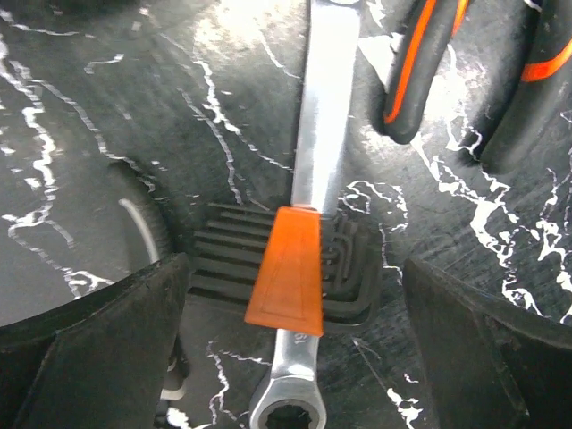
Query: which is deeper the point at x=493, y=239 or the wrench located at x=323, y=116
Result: the point at x=493, y=239
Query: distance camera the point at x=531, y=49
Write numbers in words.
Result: fourteen centimetres
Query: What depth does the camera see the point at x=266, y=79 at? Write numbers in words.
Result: fourteen centimetres
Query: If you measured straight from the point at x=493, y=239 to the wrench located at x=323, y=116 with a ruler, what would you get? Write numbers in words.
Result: ten centimetres
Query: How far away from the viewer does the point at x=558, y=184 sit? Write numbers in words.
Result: sixteen centimetres
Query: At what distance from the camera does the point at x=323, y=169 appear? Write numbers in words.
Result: fourteen centimetres
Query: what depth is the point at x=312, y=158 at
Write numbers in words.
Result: fourteen centimetres
